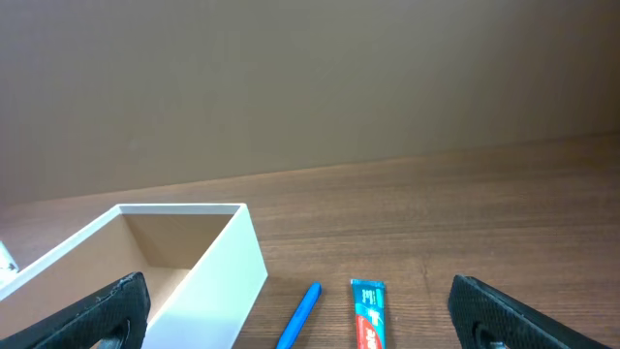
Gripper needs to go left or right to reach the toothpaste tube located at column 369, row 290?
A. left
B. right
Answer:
B. right
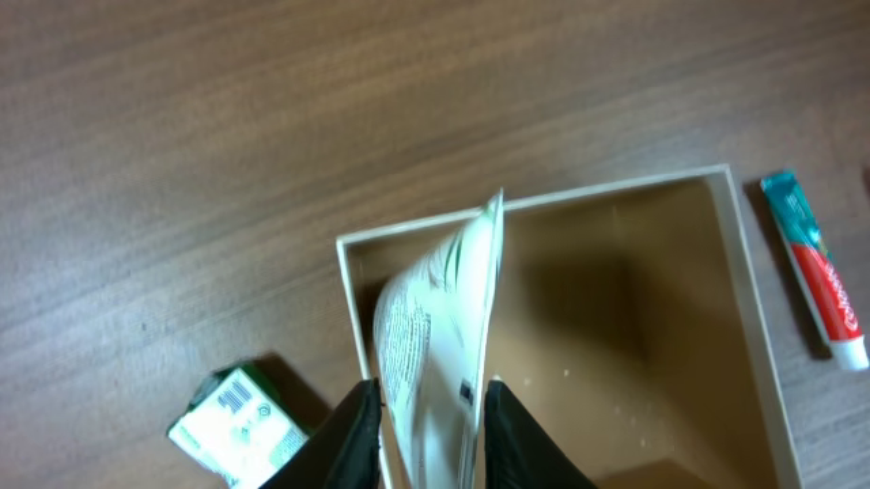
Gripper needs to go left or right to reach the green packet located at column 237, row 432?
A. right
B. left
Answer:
B. left
